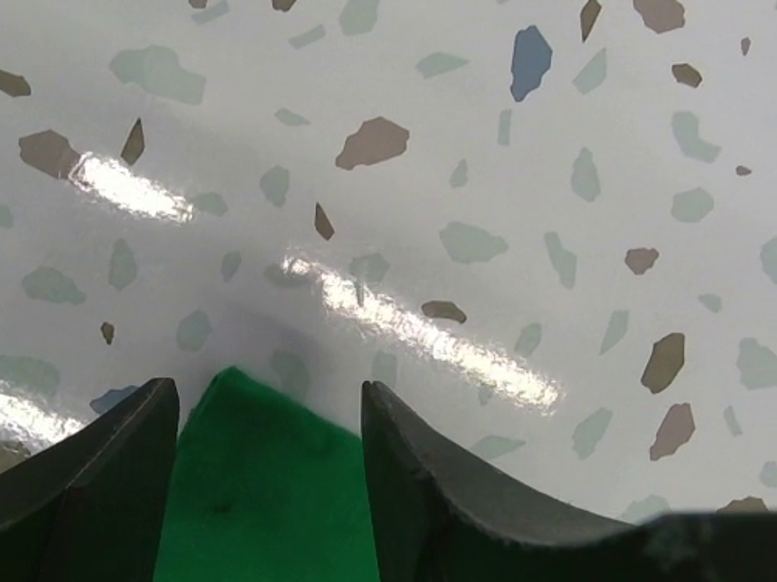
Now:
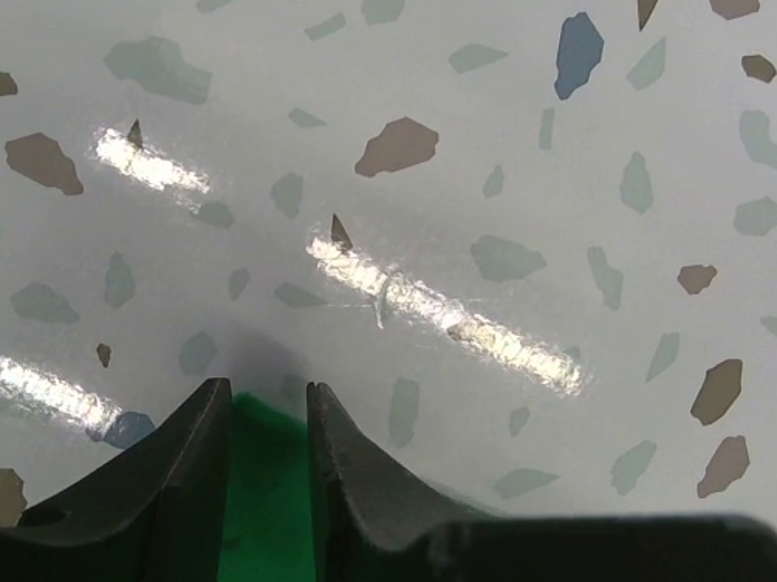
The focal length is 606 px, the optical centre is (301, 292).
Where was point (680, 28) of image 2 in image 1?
[617, 40]
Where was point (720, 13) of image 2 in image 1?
[651, 27]
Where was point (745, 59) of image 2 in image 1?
[674, 67]
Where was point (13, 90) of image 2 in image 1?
[26, 92]
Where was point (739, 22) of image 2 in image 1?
[668, 35]
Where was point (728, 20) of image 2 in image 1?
[658, 34]
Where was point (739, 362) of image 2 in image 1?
[681, 336]
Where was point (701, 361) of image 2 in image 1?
[648, 335]
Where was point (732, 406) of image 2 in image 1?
[677, 376]
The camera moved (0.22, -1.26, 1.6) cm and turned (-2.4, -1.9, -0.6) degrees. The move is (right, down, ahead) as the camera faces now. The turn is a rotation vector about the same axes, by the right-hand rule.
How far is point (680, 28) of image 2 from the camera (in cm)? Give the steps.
Same point in image 1: (617, 40)
Lens distortion: small
With the camera's turn undone = (617, 40) rotated by (2.4, 1.9, 0.6) degrees = (652, 8)
Disparity in x = 652 − 680 = -28 px
Pixels from centre = 652 − 301 = 351 px
Depth = (focal length × move right − pixels from centre × move ahead) ÷ disparity = (606 × 0.22 − 351 × 1.6) ÷ (-28) = (133.32 − 561.6) ÷ (-28) = -428.28 ÷ (-28) = 15.3 cm
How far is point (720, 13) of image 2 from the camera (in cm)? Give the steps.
Same point in image 1: (651, 27)
Lens distortion: small
With the camera's turn undone = (651, 27) rotated by (2.4, 1.9, 0.6) degrees = (689, -6)
Disparity in x = 689 − 720 = -31 px
Pixels from centre = 689 − 301 = 388 px
Depth = (focal length × move right − pixels from centre × move ahead) ÷ disparity = (606 × 0.22 − 388 × 1.6) ÷ (-31) = (133.32 − 620.8) ÷ (-31) = -487.48 ÷ (-31) = 15.7 cm
